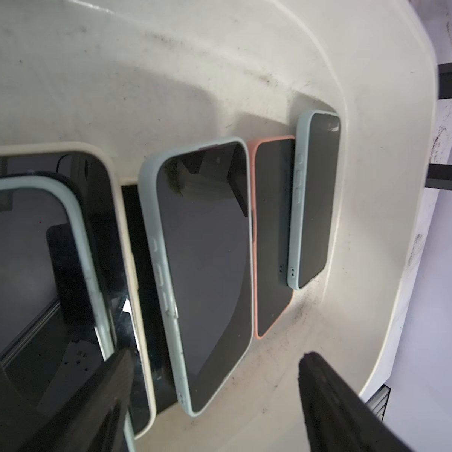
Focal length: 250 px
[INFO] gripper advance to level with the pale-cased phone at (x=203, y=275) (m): 0.059
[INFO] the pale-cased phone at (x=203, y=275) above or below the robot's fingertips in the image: above
